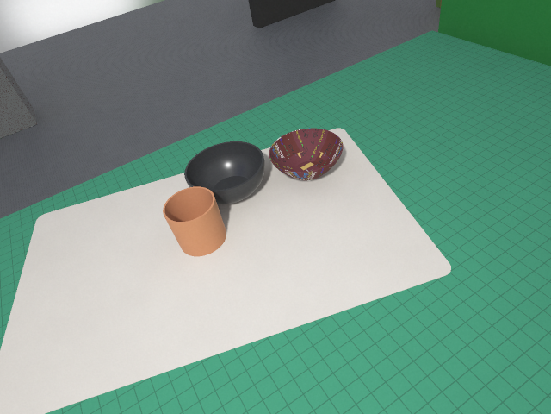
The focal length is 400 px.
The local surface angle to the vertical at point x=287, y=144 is 33 degrees.
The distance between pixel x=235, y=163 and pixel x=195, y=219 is 13.7 cm.
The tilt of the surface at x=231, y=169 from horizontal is 41 degrees.
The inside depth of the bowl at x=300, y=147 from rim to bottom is 3.1 cm.
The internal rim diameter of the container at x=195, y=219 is 4.8 cm.
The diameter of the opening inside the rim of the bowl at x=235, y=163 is 8.6 cm.
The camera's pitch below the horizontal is 42 degrees.
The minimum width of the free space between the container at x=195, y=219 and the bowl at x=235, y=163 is 0.6 cm.
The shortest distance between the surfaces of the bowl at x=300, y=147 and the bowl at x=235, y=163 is 0.6 cm.
